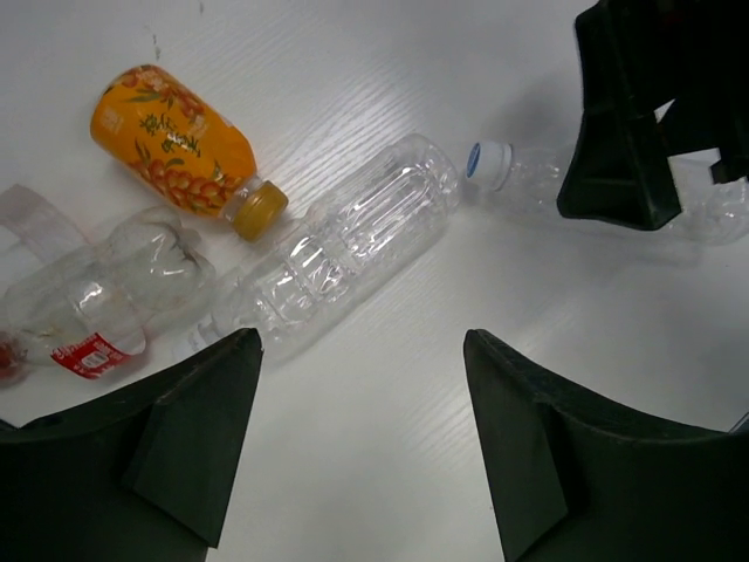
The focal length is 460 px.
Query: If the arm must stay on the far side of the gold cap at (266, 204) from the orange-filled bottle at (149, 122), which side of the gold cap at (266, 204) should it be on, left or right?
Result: Right.
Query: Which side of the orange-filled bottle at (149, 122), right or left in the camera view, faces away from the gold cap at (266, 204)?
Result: Left.
